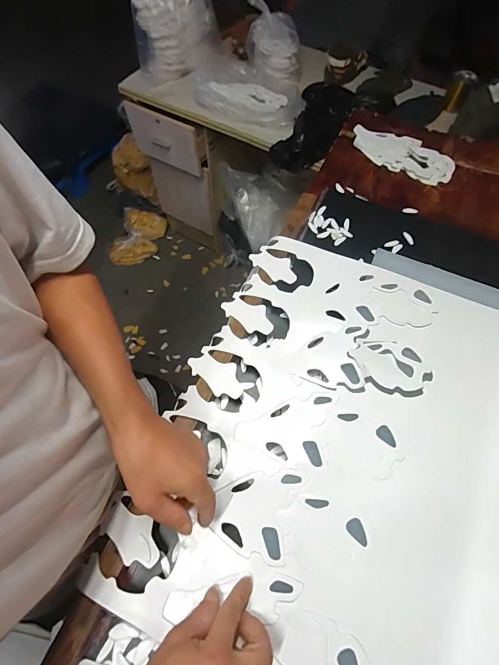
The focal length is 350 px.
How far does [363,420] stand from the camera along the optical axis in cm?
49.4

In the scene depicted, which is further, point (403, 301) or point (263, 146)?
point (263, 146)

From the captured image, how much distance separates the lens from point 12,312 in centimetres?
25.8

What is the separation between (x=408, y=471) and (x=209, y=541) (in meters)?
0.272

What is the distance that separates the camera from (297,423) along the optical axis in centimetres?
50.1

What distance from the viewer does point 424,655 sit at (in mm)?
386

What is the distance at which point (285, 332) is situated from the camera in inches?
23.72

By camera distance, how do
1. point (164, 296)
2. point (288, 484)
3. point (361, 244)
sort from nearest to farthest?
point (288, 484) → point (361, 244) → point (164, 296)

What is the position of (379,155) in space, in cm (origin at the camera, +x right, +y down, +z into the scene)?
(30.0, -40.9, 78.4)

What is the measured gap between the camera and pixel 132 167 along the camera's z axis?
5.494 feet

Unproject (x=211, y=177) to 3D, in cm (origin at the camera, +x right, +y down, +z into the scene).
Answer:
(-14.9, -61.5, 135.3)

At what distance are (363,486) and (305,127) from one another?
37.95 inches

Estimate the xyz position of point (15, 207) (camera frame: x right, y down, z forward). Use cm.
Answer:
(-20.5, -11.0, 30.3)

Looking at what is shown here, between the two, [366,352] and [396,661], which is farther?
[366,352]

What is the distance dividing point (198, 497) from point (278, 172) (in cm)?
124.2

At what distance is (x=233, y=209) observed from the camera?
1430 mm

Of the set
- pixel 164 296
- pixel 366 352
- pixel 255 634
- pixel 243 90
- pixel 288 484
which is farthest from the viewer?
pixel 164 296

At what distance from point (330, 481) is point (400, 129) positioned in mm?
818

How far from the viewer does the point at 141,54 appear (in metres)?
1.106

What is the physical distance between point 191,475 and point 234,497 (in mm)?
125

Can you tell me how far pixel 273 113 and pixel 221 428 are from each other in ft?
3.076

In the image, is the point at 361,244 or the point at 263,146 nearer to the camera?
the point at 361,244

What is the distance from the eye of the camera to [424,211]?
727 mm
